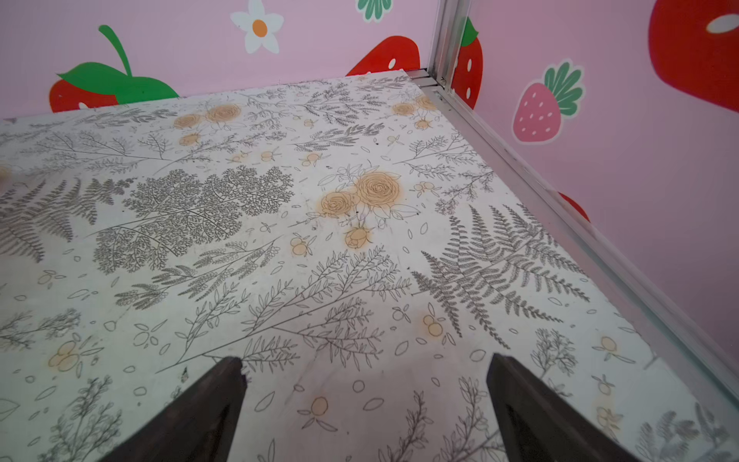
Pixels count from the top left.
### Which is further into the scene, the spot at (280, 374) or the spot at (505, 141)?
That would be the spot at (505, 141).

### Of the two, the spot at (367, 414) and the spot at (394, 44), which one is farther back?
The more distant is the spot at (394, 44).

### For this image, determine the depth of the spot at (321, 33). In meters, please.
Estimated at 0.373 meters.

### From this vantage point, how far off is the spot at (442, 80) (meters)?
0.433 meters or so.

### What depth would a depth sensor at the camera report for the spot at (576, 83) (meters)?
Around 0.254 meters.

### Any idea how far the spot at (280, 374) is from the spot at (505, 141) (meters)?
I'd say 0.362 meters.

